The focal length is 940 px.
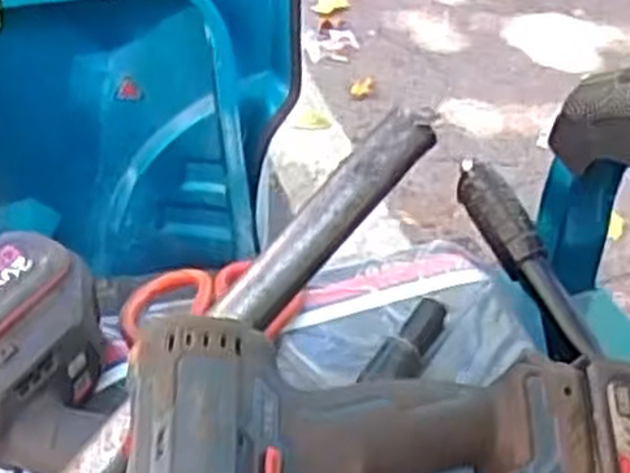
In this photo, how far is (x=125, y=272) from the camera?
1.157 metres

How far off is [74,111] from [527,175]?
0.948 meters

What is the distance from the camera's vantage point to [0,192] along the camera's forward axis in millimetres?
1051

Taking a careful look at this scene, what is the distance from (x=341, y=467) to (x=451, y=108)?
157.5 centimetres

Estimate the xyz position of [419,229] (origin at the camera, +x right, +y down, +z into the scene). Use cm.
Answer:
(17.6, -1.0, 161.2)

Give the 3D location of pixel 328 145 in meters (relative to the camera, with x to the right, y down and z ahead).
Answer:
(0.024, -0.174, 1.812)

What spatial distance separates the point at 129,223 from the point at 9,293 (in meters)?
0.655

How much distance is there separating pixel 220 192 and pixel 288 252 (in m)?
0.664

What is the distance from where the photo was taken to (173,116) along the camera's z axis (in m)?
1.040

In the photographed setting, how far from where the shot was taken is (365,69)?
2.002m

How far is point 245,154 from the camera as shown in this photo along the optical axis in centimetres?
106.7

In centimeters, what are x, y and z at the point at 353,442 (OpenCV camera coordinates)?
(1.5, 8.4, 38.2)

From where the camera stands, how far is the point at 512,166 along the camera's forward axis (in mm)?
1743

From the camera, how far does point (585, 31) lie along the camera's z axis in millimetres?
2119

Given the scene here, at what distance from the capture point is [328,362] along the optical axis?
1.657 feet

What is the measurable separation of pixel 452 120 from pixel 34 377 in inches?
58.79

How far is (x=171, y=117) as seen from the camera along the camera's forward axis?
1.040 meters

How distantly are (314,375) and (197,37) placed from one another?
0.559 metres
